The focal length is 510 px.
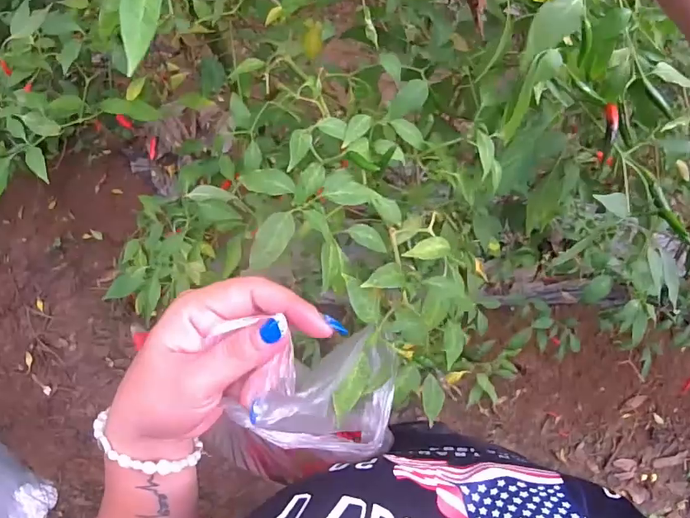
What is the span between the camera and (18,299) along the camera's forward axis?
1656mm

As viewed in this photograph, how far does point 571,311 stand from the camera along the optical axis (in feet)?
4.46

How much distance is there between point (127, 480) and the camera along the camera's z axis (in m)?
0.28

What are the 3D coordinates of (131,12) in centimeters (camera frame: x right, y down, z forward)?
(-10.0, -11.5, 20.3)

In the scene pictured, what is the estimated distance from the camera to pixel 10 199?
176.8cm

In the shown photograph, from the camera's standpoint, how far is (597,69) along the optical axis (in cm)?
28.0

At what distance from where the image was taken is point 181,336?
23.2 centimetres

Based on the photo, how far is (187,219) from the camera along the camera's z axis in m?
0.49

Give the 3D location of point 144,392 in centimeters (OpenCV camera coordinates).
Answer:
(-9.9, 6.8, 23.3)

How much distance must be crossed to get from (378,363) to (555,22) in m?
0.24

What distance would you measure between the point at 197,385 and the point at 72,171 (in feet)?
5.91

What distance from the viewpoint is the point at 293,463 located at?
1.140ft

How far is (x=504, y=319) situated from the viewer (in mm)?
771

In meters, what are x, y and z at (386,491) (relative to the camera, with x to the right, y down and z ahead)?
(0.024, 0.131, 0.265)
